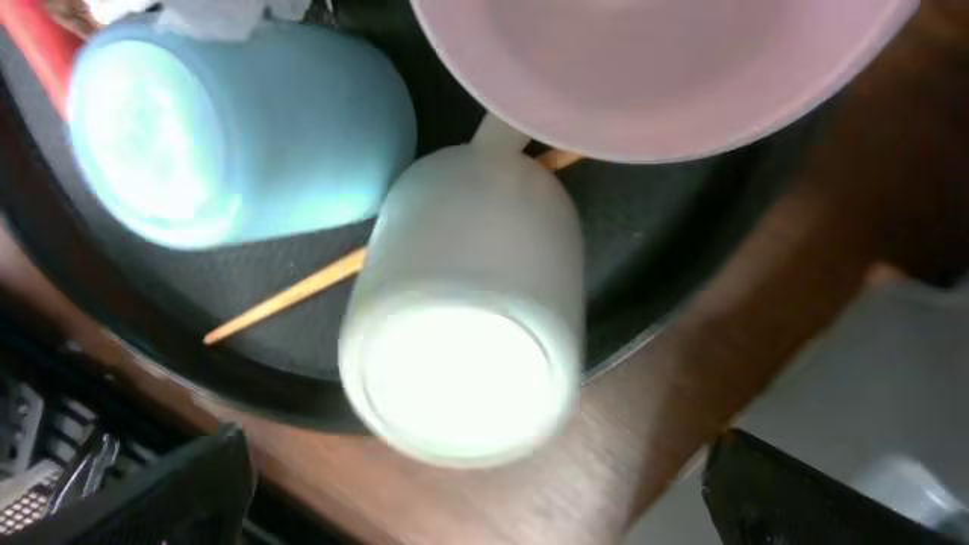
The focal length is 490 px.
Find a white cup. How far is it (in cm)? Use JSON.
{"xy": [462, 326], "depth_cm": 11.2}
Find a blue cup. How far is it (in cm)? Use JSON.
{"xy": [227, 130], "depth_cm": 11.5}
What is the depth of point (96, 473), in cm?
25.5
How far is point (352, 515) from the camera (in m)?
0.26
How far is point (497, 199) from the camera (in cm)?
13.5
